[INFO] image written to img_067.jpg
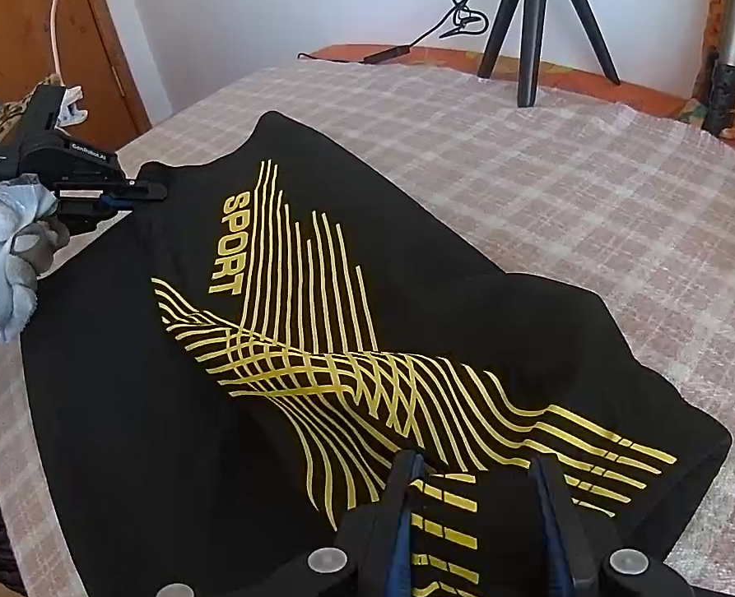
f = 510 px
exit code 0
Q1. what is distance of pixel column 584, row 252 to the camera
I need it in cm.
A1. 27.0 centimetres

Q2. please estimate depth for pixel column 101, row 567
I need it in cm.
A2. 19.4 centimetres

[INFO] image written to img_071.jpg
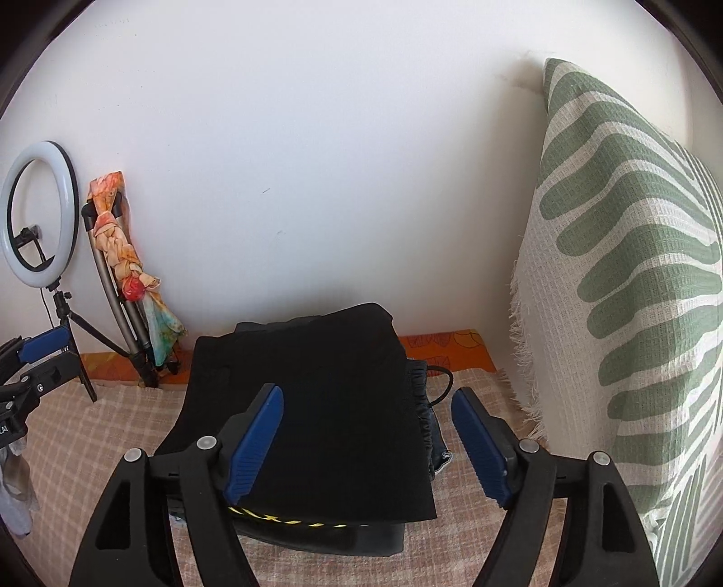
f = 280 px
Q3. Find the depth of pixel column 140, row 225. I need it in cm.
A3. 27.6 centimetres

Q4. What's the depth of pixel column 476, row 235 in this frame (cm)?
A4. 32.5 centimetres

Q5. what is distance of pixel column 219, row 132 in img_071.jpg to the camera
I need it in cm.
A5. 22.9 centimetres

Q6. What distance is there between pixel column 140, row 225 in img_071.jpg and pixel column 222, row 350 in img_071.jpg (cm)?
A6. 22.0 centimetres

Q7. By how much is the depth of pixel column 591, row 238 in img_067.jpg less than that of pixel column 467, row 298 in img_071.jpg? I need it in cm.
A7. 10.7 centimetres

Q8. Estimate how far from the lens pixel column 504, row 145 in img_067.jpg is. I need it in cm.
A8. 37.4 centimetres

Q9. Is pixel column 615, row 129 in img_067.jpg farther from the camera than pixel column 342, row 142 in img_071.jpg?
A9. yes

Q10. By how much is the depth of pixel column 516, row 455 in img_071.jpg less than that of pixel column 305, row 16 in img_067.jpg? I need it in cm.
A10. 75.4 centimetres

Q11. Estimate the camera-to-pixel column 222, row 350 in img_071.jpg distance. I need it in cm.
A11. 28.1 centimetres

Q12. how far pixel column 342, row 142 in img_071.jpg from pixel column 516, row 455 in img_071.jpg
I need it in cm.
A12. 29.8 centimetres

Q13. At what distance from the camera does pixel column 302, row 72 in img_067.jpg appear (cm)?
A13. 65.7 centimetres

